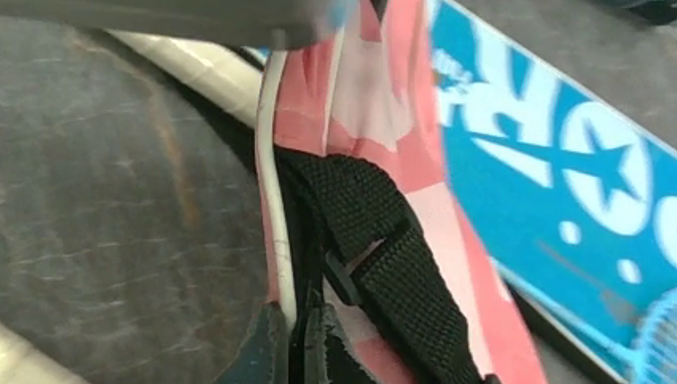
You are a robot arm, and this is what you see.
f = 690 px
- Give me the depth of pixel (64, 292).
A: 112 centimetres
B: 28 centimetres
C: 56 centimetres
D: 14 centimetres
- B
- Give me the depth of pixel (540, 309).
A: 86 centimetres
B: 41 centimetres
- B
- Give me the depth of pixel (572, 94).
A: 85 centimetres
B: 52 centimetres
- B
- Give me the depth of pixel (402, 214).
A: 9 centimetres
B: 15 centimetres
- B
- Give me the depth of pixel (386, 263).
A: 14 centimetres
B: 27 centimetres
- A
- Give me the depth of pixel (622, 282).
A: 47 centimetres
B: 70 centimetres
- A
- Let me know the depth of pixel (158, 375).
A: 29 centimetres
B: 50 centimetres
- A
